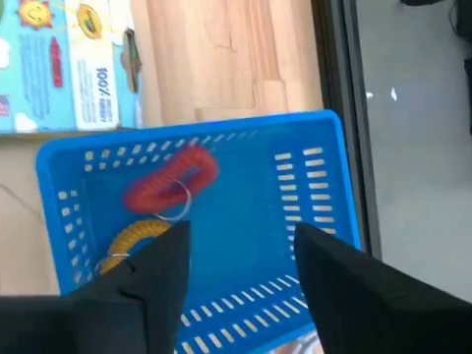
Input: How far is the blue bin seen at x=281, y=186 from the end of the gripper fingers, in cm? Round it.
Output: ~12 centimeters
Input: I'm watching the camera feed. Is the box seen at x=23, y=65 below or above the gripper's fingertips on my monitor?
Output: above
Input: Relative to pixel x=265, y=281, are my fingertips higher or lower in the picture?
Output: higher
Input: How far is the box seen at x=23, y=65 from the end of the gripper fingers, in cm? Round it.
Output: ~13 centimeters
